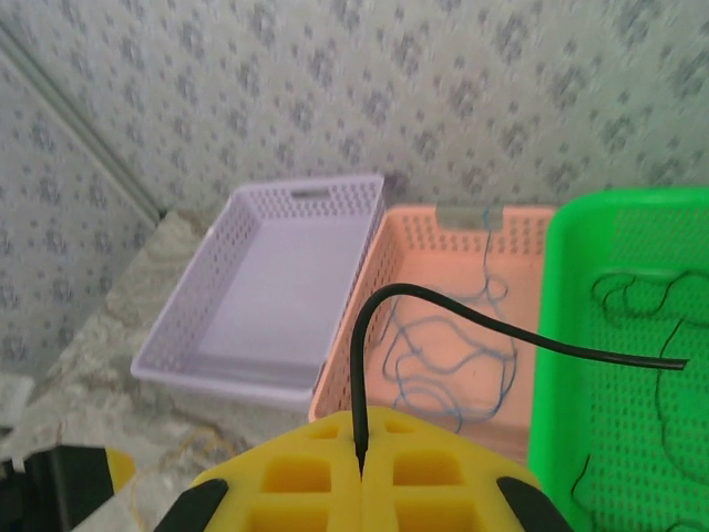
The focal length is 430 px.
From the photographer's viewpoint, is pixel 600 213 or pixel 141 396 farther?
pixel 141 396

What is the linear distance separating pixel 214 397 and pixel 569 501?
16.19 inches

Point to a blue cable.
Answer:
[443, 344]

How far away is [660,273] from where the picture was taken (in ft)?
1.556

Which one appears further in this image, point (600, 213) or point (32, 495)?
point (600, 213)

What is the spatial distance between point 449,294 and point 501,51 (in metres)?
0.285

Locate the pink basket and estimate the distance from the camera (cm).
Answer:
(521, 227), 50.5 cm

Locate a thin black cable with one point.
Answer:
(469, 314)

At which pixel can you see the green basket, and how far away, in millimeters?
(571, 365), 417 millimeters

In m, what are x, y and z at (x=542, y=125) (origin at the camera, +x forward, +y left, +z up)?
(0.527, -0.228, 0.173)

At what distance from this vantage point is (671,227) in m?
0.444

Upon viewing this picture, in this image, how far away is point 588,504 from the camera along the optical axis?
36.3 cm

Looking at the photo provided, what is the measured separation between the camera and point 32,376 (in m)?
0.715

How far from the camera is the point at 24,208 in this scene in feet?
2.295

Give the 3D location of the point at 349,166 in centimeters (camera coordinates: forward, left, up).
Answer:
(67.4, 1.0, 15.5)

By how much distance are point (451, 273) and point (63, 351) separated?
628mm

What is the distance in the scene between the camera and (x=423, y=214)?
1.776 feet

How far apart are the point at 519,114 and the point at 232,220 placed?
1.440 feet

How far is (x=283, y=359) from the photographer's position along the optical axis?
1.830ft

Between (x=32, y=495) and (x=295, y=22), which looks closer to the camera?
(x=32, y=495)

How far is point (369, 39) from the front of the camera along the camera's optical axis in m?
0.507
